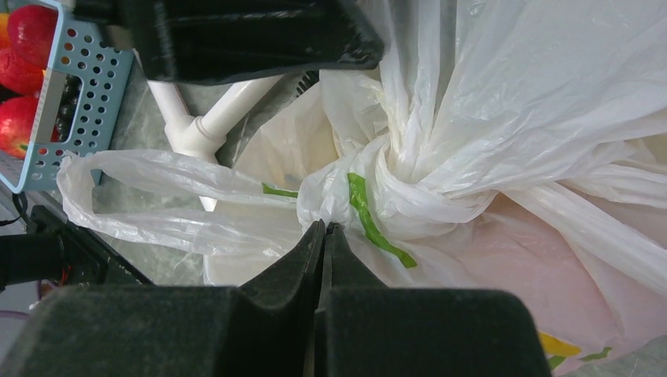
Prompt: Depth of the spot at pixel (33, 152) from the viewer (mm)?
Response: 357 millimetres

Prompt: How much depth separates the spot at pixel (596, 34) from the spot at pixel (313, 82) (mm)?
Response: 180 millimetres

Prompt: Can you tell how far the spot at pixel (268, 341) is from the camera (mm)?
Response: 47 millimetres

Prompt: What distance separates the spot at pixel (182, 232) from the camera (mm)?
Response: 169 millimetres

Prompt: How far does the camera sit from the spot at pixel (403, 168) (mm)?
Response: 135 millimetres

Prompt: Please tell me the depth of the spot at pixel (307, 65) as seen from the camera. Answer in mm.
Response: 133 millimetres

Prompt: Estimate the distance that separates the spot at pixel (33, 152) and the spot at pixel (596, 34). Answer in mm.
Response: 477 millimetres

